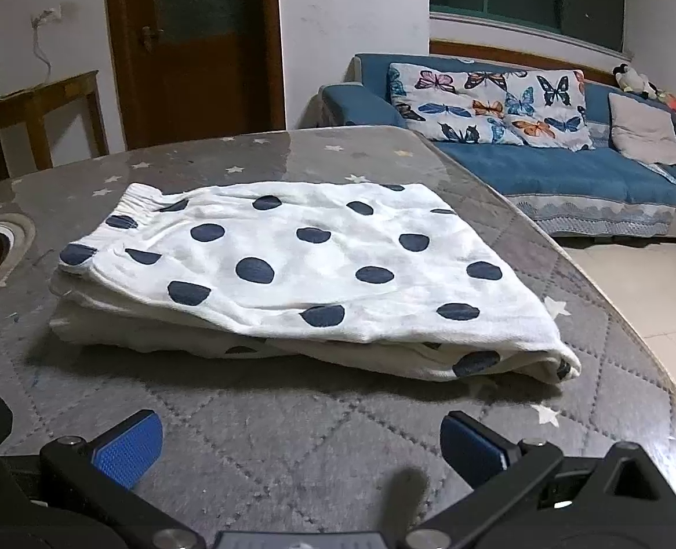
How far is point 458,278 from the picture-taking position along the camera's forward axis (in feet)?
0.73

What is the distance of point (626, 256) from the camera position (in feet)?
5.55

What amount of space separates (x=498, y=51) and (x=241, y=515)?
2932mm

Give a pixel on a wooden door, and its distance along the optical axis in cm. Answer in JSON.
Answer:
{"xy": [191, 25], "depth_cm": 201.7}

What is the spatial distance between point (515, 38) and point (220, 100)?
198.2cm

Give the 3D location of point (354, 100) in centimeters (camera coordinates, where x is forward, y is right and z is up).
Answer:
(154.6, 7.2, 66.5)

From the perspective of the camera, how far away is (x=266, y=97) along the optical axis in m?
2.28

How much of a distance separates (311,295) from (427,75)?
79.97 inches

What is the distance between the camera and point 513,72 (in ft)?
6.46

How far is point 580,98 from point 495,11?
3.582 ft

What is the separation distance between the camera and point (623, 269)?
1601 mm

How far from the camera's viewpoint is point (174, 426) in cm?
16.6

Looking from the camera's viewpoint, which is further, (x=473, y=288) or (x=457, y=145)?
(x=457, y=145)

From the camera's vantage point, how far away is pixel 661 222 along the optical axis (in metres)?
1.71

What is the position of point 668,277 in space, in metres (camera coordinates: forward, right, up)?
(1.567, 1.542, 0.028)

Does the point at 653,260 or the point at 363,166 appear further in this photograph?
the point at 653,260

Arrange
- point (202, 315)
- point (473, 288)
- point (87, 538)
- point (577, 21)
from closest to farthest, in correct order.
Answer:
point (87, 538), point (202, 315), point (473, 288), point (577, 21)

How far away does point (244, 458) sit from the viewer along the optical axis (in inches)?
6.10
